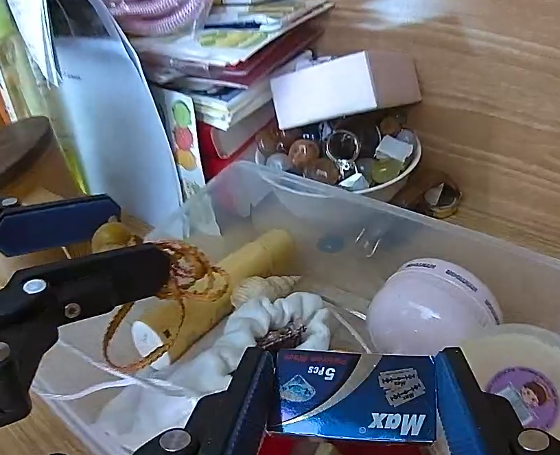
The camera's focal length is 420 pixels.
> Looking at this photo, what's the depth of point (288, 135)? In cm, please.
Around 27.7 centimeters.
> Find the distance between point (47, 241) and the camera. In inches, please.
I'd say 6.0 inches.
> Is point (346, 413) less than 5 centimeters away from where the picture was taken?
no
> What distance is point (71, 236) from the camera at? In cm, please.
Roughly 15.9 centimeters from the viewpoint.
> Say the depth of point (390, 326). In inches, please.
Somewhere near 7.0 inches.
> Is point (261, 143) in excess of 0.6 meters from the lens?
no
